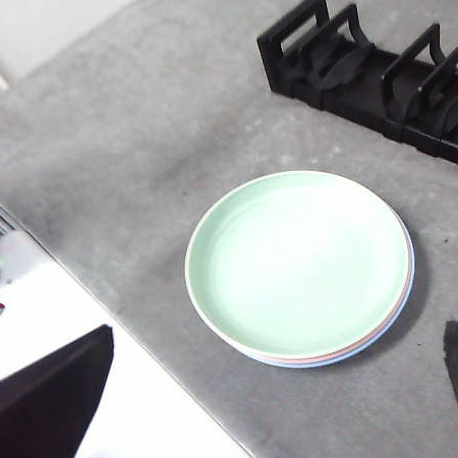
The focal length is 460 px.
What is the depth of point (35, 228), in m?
0.57
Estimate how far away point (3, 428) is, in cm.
8.1
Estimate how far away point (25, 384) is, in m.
0.09
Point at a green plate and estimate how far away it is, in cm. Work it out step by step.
Position in the image: (296, 262)
Opposite edges: (185, 265), (409, 265)
Span in pixels = 409 − 185 = 224 px
True span ≈ 20.4 cm
Depth = focal length × true span ÷ span in pixels = 460 × 20.4 ÷ 224 = 41.9 cm
